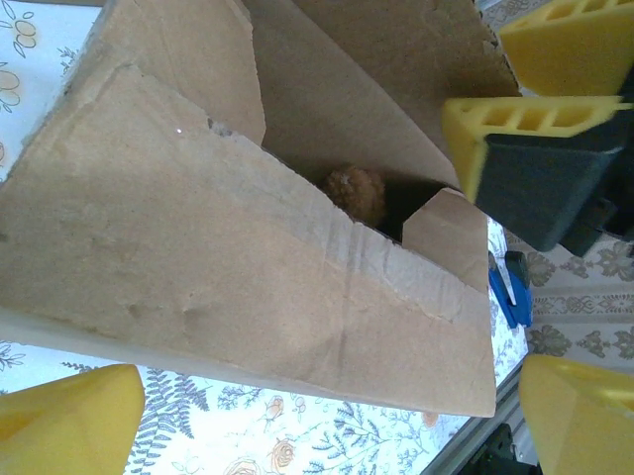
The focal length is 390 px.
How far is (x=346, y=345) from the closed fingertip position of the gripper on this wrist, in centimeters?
4.2

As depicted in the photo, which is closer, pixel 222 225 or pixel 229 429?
pixel 222 225

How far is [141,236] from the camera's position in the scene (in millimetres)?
91

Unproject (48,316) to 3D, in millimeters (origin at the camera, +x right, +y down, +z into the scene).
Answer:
(-54, 16, 76)

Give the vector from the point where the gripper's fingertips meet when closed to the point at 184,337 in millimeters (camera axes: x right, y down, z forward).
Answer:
(-35, -10, 2)

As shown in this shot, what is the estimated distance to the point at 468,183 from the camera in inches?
5.98

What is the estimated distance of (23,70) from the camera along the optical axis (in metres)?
0.224

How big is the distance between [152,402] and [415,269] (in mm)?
191

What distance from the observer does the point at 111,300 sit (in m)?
0.084

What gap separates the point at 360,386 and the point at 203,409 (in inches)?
6.91

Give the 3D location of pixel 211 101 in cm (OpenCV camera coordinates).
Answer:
(-3.5, -4.4, 12.4)

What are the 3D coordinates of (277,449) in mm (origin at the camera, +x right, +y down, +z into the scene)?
(-34, 168, 304)

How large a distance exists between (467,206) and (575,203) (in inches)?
3.98

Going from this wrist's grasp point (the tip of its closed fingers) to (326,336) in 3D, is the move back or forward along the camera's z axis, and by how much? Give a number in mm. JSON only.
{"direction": "forward", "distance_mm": 35}

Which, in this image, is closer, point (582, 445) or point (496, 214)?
point (582, 445)

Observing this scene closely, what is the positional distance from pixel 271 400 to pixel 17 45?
0.292 metres

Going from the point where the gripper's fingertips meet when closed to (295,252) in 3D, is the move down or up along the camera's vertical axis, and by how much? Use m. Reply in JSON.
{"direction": "up", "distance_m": 0.030}

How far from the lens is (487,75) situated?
0.156 m

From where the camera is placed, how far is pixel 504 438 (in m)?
0.555

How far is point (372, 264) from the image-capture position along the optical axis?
150 millimetres

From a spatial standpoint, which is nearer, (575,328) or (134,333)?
(134,333)

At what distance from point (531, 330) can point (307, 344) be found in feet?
2.495

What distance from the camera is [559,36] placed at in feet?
0.527

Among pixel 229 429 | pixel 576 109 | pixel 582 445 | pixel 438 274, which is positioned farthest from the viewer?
pixel 229 429

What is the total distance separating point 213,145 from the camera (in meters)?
0.108

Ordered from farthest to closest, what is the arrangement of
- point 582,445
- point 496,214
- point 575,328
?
point 575,328 > point 496,214 > point 582,445
